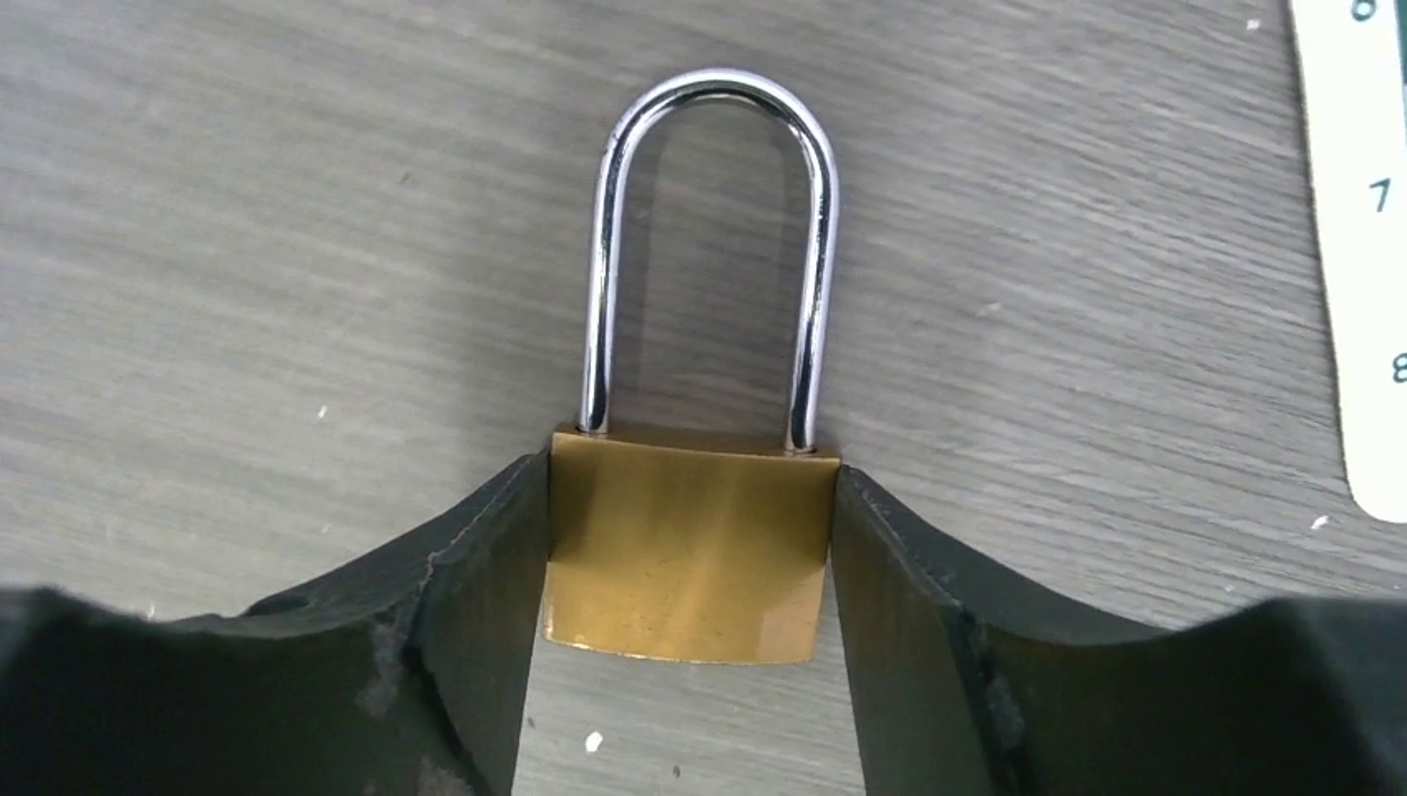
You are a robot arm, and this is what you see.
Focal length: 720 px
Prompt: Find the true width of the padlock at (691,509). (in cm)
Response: In reality, the padlock at (691,509) is 4.8 centimeters wide.

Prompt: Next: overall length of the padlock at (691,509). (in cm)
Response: The length of the padlock at (691,509) is about 11.5 centimeters.

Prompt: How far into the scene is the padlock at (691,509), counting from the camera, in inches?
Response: The distance from the camera to the padlock at (691,509) is 5.4 inches.

